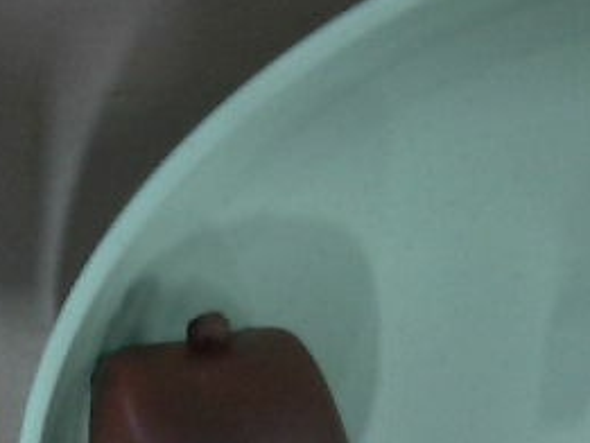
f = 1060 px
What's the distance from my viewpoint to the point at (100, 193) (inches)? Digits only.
7.1
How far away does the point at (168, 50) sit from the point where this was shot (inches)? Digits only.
6.6
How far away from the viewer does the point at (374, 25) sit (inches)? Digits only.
6.3
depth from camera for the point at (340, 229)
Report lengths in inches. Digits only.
7.1
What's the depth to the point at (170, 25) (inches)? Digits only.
6.5
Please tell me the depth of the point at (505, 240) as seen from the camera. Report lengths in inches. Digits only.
7.4
